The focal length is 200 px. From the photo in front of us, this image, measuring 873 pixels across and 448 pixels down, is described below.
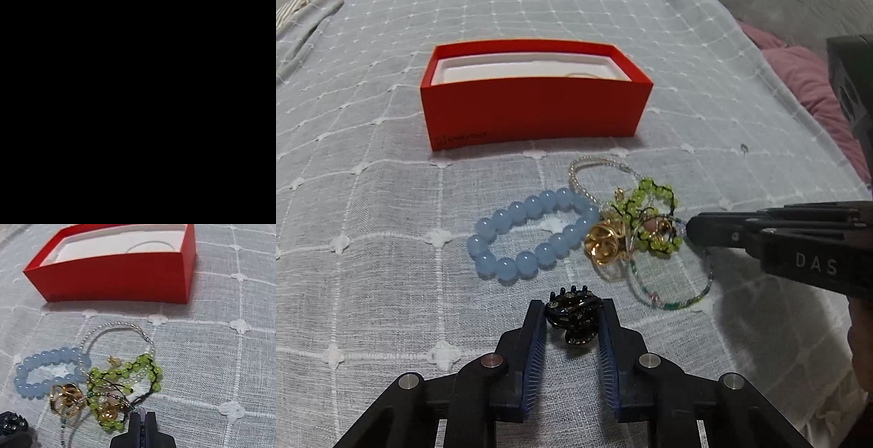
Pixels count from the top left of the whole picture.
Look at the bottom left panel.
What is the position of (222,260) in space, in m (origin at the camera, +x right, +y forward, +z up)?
(0.097, 0.210, 0.092)

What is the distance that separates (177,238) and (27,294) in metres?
0.224

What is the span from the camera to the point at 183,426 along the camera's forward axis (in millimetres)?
117

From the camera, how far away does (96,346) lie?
0.583 feet

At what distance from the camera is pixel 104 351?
0.565ft

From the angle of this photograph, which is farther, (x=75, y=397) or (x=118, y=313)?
(x=118, y=313)

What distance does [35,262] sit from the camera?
21.3cm

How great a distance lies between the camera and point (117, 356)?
0.544 ft

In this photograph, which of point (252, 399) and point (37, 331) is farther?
point (37, 331)

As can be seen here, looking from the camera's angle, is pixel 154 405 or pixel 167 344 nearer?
pixel 154 405

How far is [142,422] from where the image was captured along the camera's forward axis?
0.360 feet

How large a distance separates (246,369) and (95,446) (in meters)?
0.123

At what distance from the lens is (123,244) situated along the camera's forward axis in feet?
0.672

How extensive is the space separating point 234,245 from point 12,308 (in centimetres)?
32.5

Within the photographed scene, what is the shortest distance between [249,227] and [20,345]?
377 mm

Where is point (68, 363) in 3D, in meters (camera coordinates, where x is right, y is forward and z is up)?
(-0.064, 0.173, -0.023)

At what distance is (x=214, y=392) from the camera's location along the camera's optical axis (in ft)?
0.412

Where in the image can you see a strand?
(142, 414)
